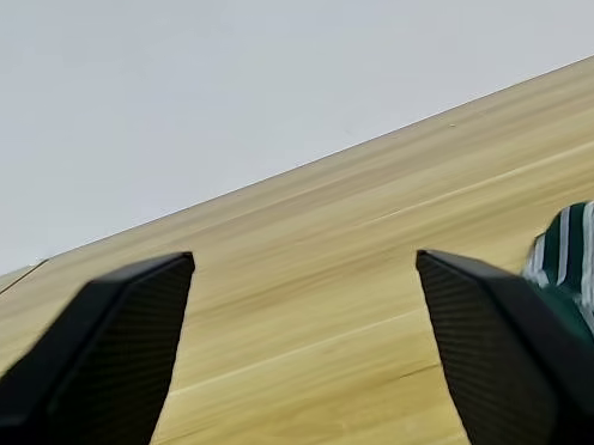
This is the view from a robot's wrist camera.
In the real scene, the surface at (121, 117) and the wall seen at (182, 35) are separated by fifteen centimetres, point to point.
In camera coordinates, the surface at (562, 80) has a depth of fifty-nine centimetres.
From the surface at (276, 304) to the surface at (151, 25) it is forty-five centimetres.
The depth at the wall seen at (182, 35) is fifty-three centimetres.
The image puts the surface at (484, 22) at a depth of fifty-nine centimetres.
